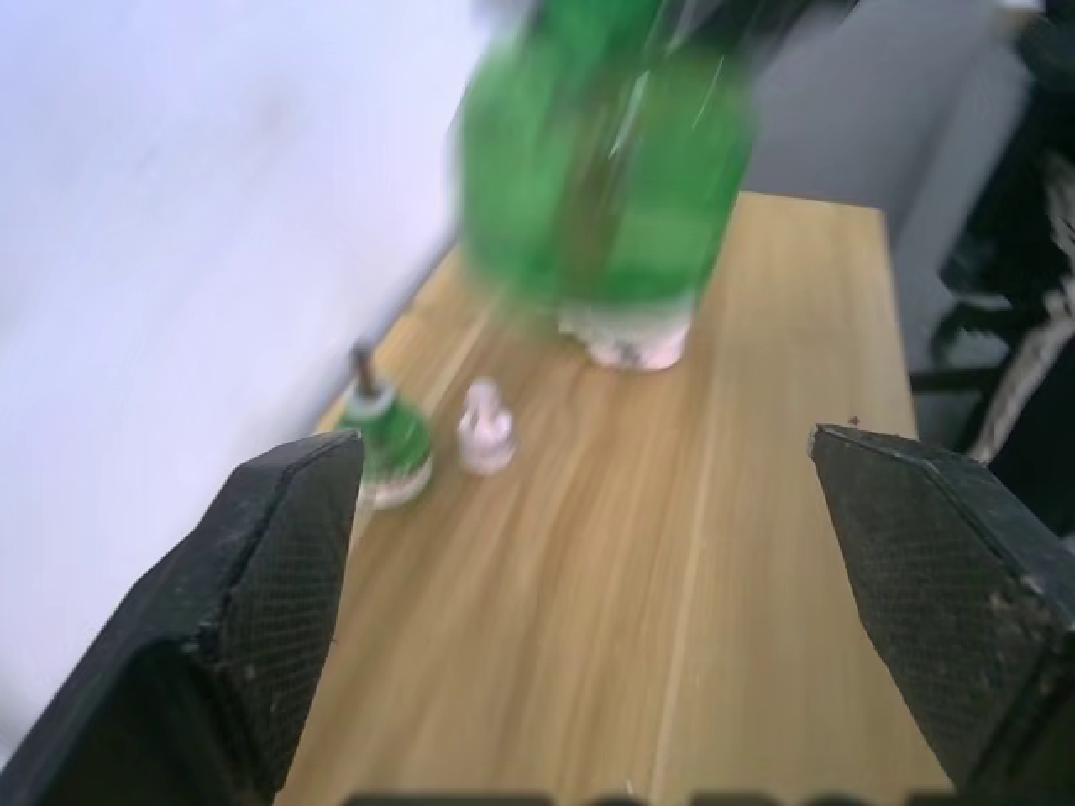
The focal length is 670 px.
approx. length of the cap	0.044m
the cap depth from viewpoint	0.302m
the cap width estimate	0.025m
